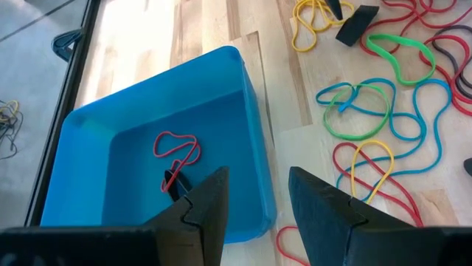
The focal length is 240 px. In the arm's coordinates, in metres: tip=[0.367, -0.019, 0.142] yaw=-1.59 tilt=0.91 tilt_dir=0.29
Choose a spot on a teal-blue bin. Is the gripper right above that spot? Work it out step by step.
Teal-blue bin: pixel (195, 100)
Going straight down, the gripper lands at: (302, 220)
Gap right in the picture ≈ -0.115 m
Gap up in the picture ≈ 0.153 m
Picture right, in the arm's axes = (cos(yaw), sin(yaw)) = (cos(-1.59), sin(-1.59)) = (-0.019, -1.000)
Picture up, in the arm's axes = (-sin(yaw), cos(yaw)) = (1.000, -0.019)
Move = gap right × picture right + gap up × picture up = -0.115 × (-0.019, -1.000) + 0.153 × (1.000, -0.019) = (0.155, 0.112) m
Goal = tip + move = (0.367, -0.019) + (0.155, 0.112) = (0.522, 0.093) m
Distance to move = √(0.155² + 0.112²) = 0.191 m
Lined up (within 0.02 m)? 0.191 ≥ 0.02, so no
